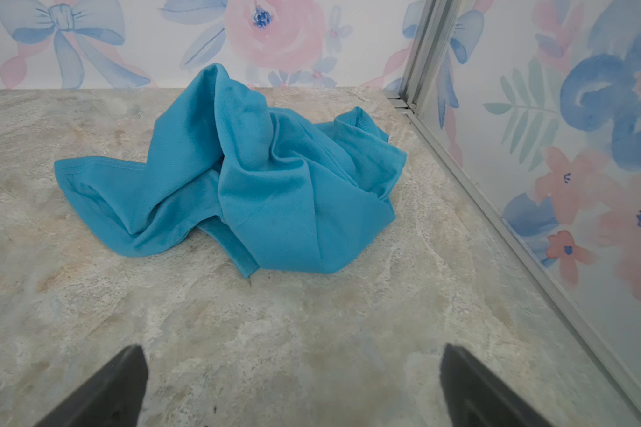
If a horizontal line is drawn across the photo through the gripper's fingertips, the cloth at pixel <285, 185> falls above it.
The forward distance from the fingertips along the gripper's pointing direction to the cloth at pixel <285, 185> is 5 inches.
